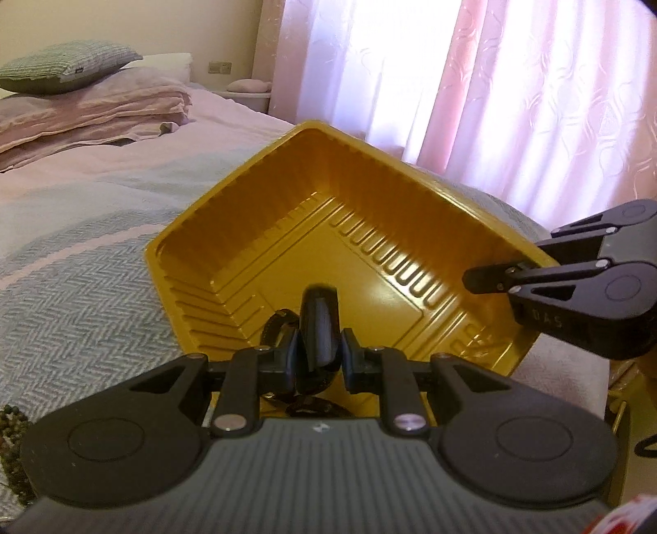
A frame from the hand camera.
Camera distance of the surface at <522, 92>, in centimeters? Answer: About 79.0cm.
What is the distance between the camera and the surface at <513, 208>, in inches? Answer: About 22.6in.
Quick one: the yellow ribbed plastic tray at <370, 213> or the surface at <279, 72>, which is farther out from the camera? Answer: The surface at <279, 72>.
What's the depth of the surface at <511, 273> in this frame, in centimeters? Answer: About 16.2cm.
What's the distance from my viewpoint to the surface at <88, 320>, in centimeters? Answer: About 20.4cm.
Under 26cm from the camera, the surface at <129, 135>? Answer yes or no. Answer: No.
